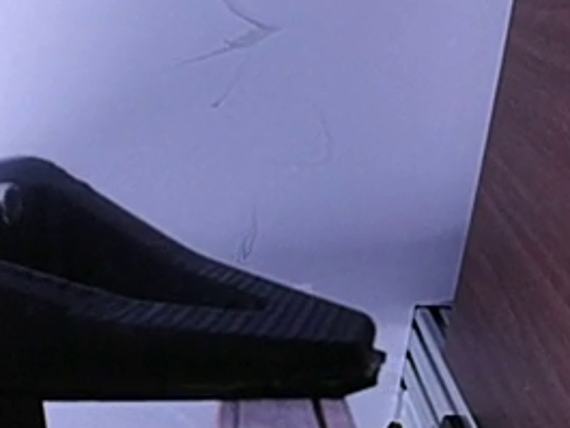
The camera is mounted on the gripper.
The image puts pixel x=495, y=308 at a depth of 42.3 cm.
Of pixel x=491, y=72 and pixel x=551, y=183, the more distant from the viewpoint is pixel x=491, y=72.
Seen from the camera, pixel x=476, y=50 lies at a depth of 47.5 cm.
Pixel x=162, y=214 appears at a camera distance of 53.0 cm.
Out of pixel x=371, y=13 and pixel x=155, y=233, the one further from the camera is pixel x=371, y=13.
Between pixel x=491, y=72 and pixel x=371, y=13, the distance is 9.3 cm.
